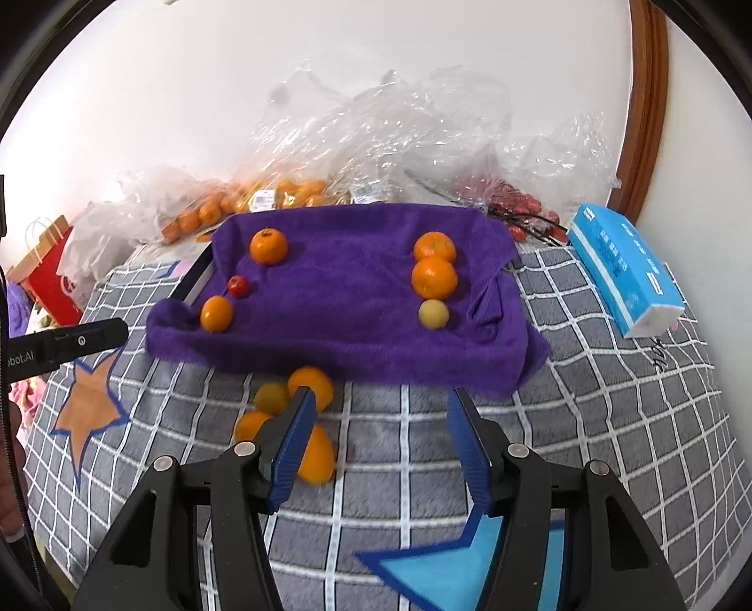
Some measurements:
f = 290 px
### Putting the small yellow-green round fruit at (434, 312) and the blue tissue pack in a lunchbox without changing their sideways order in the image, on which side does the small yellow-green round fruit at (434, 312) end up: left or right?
left

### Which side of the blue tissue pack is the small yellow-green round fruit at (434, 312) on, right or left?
left

